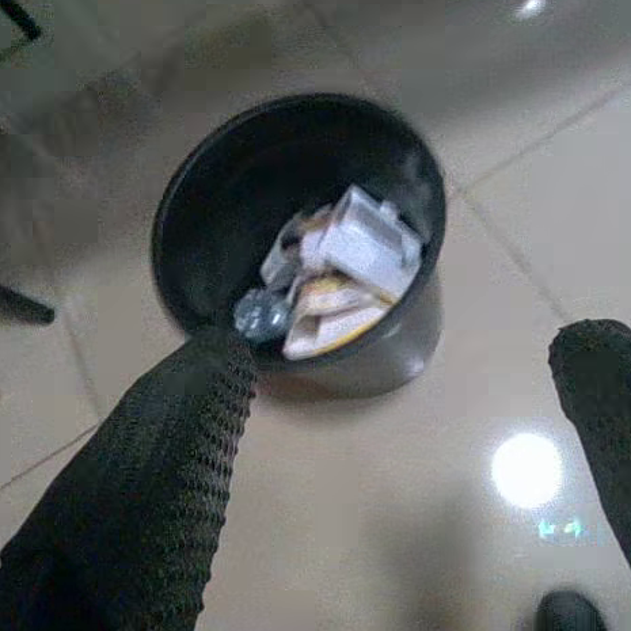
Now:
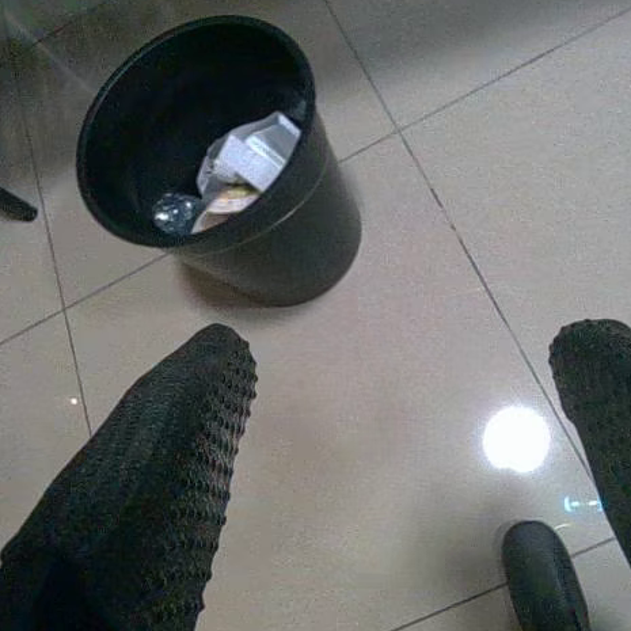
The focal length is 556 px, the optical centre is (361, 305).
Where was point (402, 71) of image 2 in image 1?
[452, 130]
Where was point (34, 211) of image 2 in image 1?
[52, 312]
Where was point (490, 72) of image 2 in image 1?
[547, 125]
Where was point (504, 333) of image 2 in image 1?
hidden
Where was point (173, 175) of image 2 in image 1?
[237, 267]
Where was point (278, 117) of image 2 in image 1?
[352, 193]
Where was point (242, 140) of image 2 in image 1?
[340, 227]
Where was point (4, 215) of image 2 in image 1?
[16, 320]
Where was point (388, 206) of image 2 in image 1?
[464, 276]
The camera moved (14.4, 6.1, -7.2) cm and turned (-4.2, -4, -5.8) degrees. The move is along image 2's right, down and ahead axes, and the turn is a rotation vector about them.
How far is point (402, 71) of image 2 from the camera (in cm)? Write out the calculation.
Match in image 1: (452, 130)
Lens distortion: small
Without the rotation = (452, 130) rotated by (4.2, 4, 5.8) degrees = (515, 94)
Parallax in x = 515 − 402 = 113 px
Pixels from centre = 515 − 361 = 154 px
Depth = (focal length × move right − pixels from centre × move ahead) ÷ parallax = (556 × 14.4 − 154 × (-7.2)) ÷ 113 = (8006.4 − (-1108.8)) ÷ 113 = 9115.2 ÷ 113 = 80.7 cm
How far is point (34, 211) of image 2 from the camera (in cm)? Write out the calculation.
Match in image 1: (52, 312)
Lens distortion: small
Without the rotation = (52, 312) rotated by (4.2, 4, 5.8) degrees = (103, 243)
Parallax in x = 103 − 34 = 69 px
Pixels from centre = 103 − 361 = -258 px
Depth = (focal length × move right − pixels from centre × move ahead) ÷ parallax = (556 × 14.4 − (-258) × (-7.2)) ÷ 69 = (8006.4 − 1857.6) ÷ 69 = 6148.8 ÷ 69 = 89.1 cm
